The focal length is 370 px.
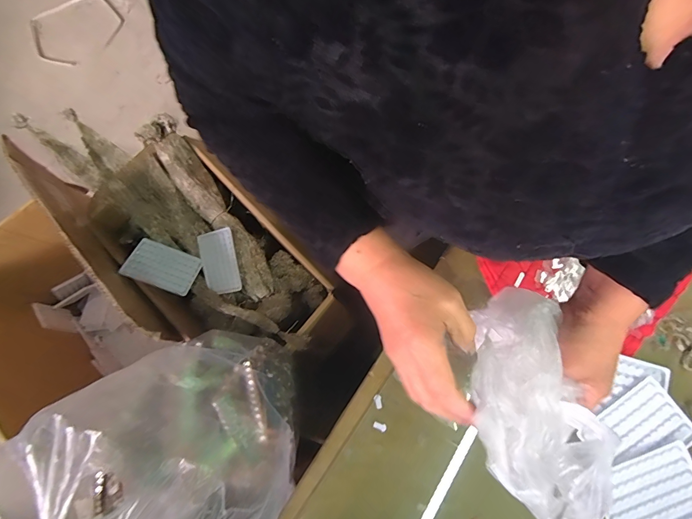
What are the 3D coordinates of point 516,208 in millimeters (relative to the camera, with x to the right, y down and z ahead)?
(97, -29, 209)

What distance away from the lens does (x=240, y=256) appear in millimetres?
769

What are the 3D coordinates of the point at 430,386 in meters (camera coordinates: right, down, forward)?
(0.062, 0.093, 0.274)

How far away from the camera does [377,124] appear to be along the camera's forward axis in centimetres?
19.2

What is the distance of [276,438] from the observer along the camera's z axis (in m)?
0.548

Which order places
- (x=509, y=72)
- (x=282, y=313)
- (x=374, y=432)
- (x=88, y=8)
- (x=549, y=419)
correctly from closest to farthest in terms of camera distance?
(x=509, y=72) < (x=549, y=419) < (x=374, y=432) < (x=282, y=313) < (x=88, y=8)

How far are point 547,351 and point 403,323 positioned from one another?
0.448ft

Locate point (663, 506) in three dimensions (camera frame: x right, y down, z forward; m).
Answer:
(0.401, 0.311, 0.472)

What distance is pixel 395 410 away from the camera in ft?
1.662

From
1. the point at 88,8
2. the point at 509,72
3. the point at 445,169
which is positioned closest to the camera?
the point at 509,72

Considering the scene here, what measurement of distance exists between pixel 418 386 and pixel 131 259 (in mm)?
669

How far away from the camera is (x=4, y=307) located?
0.974 m

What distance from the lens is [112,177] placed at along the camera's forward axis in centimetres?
77.4

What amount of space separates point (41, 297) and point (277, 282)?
2.497 ft

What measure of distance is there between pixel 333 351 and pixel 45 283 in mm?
845

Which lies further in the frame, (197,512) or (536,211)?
(197,512)

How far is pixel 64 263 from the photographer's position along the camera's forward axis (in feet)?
3.472

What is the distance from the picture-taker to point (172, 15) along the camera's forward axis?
0.675ft

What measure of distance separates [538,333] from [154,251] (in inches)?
28.60

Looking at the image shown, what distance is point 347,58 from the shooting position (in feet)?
0.570

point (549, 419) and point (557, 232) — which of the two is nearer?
point (557, 232)

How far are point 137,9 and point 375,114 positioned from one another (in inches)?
70.92
